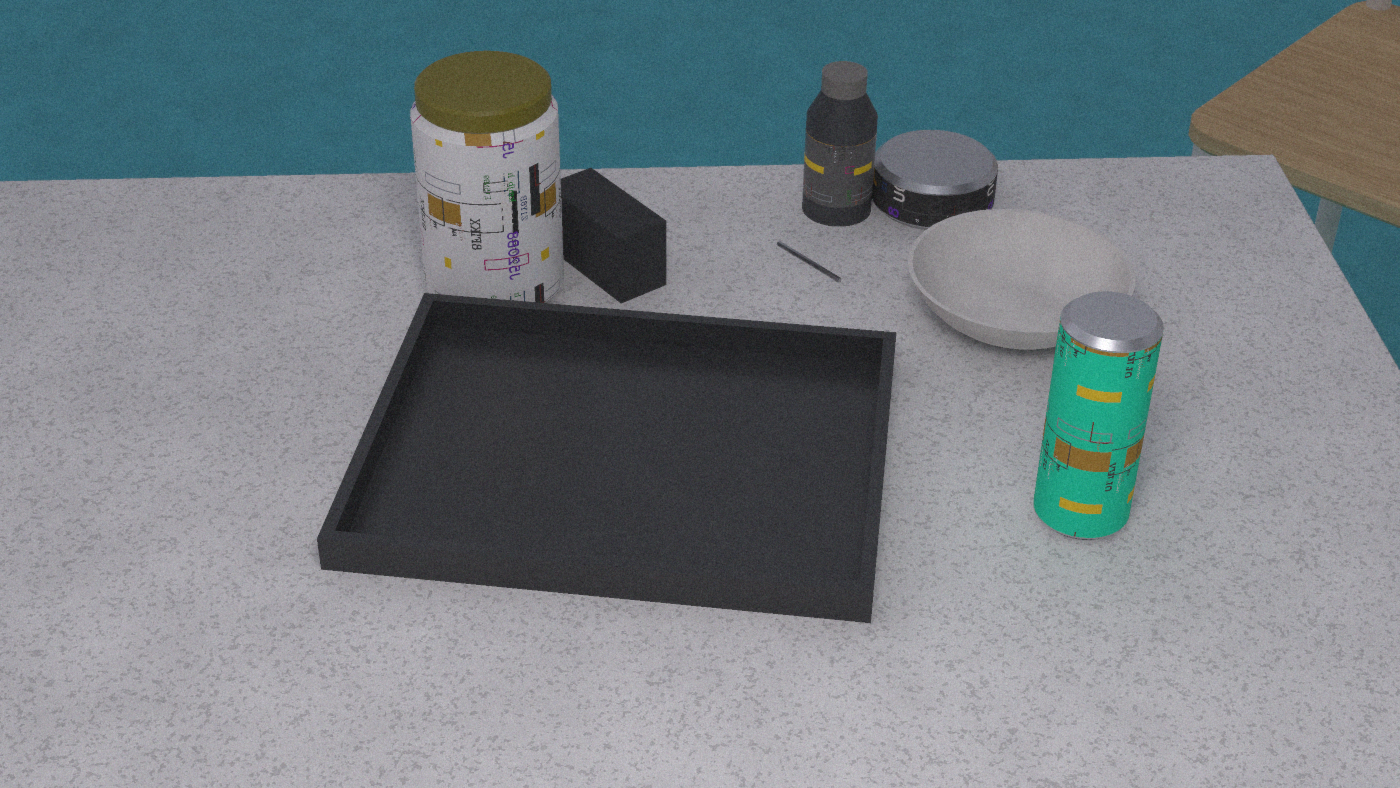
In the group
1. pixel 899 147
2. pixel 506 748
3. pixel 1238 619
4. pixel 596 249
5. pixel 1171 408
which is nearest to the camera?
pixel 506 748

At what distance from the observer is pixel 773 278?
129.0cm

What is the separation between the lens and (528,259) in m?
1.226

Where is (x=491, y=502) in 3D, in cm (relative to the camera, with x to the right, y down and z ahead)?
(-11.6, 6.0, 110.0)

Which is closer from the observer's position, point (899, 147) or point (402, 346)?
point (402, 346)

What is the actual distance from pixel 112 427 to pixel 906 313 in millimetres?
492

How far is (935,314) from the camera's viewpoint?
1259 millimetres

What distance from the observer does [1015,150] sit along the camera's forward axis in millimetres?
2947

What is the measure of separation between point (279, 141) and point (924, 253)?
6.137 feet

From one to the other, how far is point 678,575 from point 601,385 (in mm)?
196

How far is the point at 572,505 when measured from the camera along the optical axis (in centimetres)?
109.9

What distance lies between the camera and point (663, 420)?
1162mm

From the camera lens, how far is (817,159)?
1319 millimetres

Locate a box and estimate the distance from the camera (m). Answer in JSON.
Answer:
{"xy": [612, 236], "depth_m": 1.241}

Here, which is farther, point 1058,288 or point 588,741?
point 1058,288

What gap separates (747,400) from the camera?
1179 millimetres

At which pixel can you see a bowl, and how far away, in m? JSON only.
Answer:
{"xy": [1013, 273], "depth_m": 1.288}

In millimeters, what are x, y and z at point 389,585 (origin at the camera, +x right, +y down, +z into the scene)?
(-165, 102, 1049)

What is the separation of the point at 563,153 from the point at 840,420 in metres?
1.822
